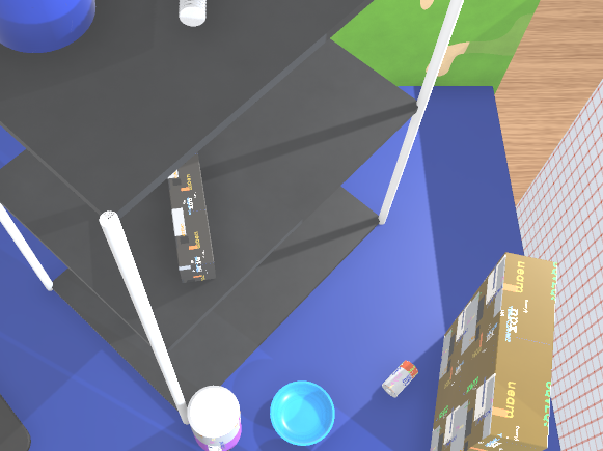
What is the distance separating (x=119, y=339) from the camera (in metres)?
1.040

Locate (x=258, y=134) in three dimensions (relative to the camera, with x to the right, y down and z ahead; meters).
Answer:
(-0.051, -0.108, 0.861)

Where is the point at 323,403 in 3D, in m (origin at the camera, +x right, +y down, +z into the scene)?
(0.031, 0.252, 1.015)

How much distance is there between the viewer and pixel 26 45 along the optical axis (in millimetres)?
516

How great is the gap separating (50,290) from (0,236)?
12.7cm

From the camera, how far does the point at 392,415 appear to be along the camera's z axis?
1024 millimetres

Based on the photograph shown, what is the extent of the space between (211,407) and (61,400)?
0.254 meters

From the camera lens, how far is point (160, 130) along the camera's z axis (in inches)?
19.66

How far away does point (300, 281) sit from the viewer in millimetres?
1100

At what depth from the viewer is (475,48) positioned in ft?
3.984

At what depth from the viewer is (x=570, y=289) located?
1460 millimetres

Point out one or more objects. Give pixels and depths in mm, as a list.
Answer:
- bowl (302, 413): 1013 mm
- can (215, 419): 886 mm

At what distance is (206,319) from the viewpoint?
1062mm

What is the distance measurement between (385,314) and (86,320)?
17.55 inches
